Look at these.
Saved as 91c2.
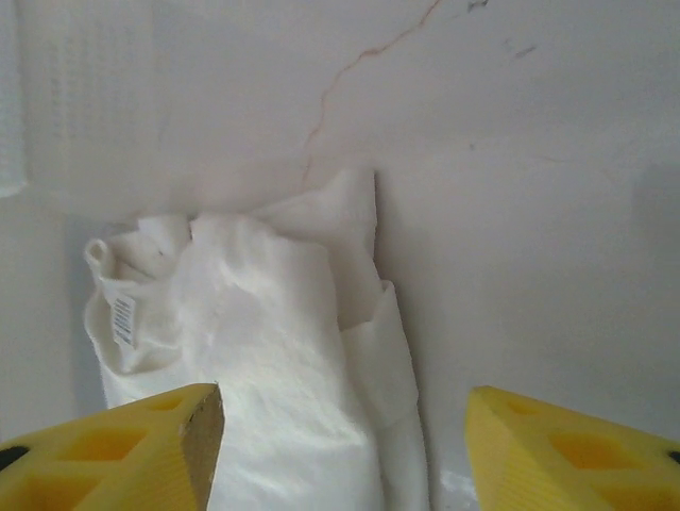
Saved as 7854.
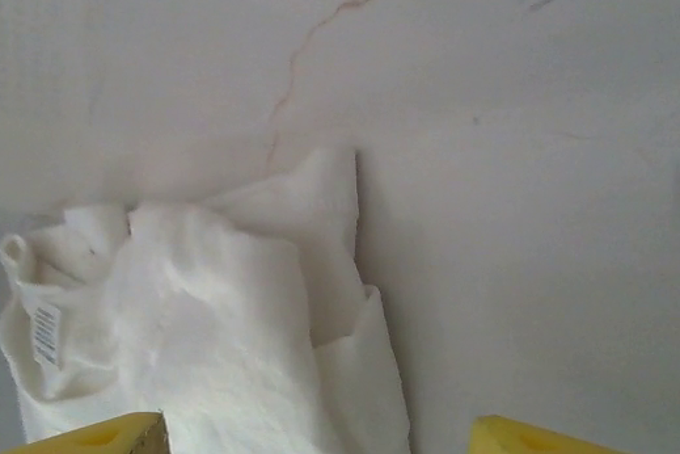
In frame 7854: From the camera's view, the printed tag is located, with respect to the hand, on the left.
